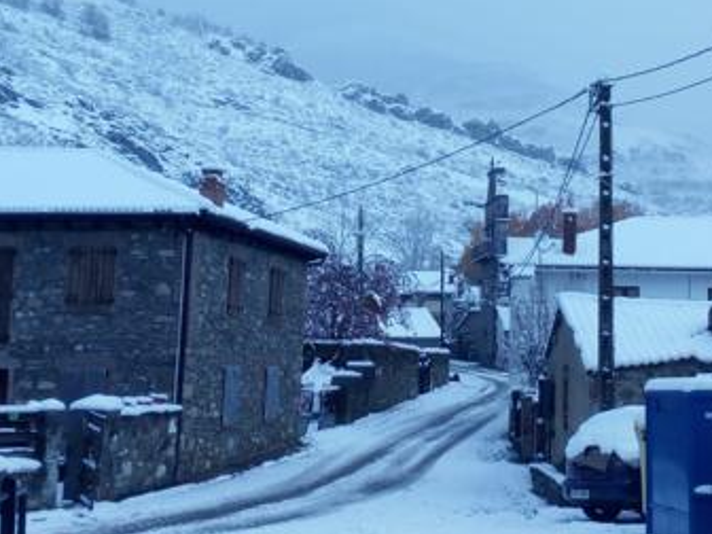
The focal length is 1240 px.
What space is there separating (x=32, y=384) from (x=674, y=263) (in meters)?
31.2

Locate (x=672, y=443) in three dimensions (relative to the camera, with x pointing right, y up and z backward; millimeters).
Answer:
(3199, -1794, -12332)

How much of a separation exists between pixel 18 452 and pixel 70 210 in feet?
20.6

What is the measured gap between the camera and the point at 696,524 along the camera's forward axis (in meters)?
11.8

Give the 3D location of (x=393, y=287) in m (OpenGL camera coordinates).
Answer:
(1.97, -1.06, -65.53)

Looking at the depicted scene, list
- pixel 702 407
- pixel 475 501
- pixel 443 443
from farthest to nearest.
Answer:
1. pixel 443 443
2. pixel 475 501
3. pixel 702 407

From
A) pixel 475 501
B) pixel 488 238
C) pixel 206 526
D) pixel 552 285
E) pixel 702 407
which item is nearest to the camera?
pixel 702 407

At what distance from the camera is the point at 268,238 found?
28186 millimetres

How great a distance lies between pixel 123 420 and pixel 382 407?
24315 mm

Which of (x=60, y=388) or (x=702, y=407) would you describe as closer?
(x=702, y=407)

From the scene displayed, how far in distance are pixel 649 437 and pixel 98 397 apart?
10152mm

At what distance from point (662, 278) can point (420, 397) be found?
11.0m

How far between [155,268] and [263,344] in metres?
5.70

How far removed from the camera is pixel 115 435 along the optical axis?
2025cm

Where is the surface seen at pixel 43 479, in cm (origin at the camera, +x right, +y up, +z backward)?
(-460, -315, -1894)

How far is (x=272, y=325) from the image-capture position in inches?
1180

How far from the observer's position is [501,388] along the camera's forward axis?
2285 inches

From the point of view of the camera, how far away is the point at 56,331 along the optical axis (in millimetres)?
24721

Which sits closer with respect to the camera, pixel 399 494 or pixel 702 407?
pixel 702 407

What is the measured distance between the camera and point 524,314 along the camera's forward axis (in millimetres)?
50782

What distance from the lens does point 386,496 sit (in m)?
22.0

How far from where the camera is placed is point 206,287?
2504cm

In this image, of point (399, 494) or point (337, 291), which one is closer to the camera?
point (399, 494)
